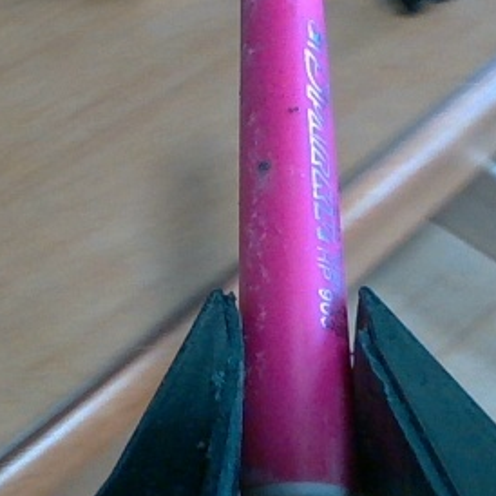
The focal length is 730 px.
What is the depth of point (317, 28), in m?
0.130
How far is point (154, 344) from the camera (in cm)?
21.4
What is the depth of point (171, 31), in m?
0.324
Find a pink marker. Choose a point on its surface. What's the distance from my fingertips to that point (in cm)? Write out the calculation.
Where the fingertips would meet: pixel (276, 332), depth ≈ 10.2 cm
Pink marker: pixel (295, 451), depth ≈ 8.4 cm
Forward = object depth − fingertip depth = 8.4 − 10.2 = -1.8 cm
Right of the fingertips ≈ 0.1 cm
Down from the fingertips ≈ 1.1 cm
Distance = √(forward² + right² + down²) = √((-1.8)² + 0.1² + 1.1²) = 2.1 cm
